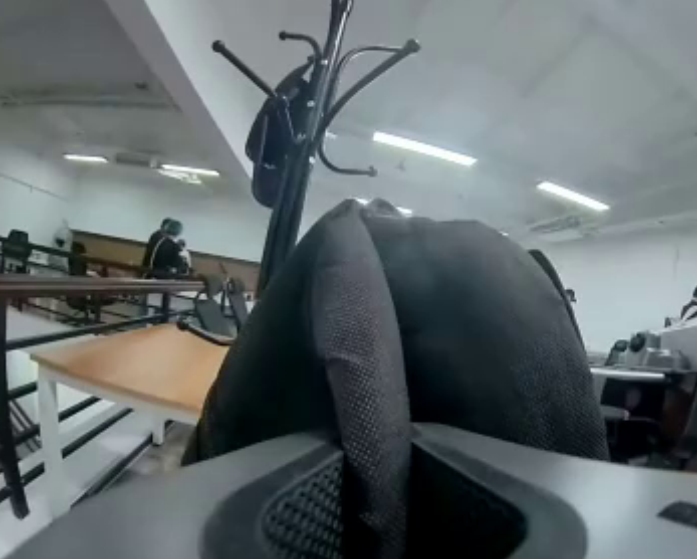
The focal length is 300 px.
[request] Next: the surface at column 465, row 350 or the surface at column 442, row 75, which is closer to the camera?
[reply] surface at column 465, row 350
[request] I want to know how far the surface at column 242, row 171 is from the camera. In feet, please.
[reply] 9.4
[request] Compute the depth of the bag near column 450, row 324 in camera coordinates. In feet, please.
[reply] 0.4
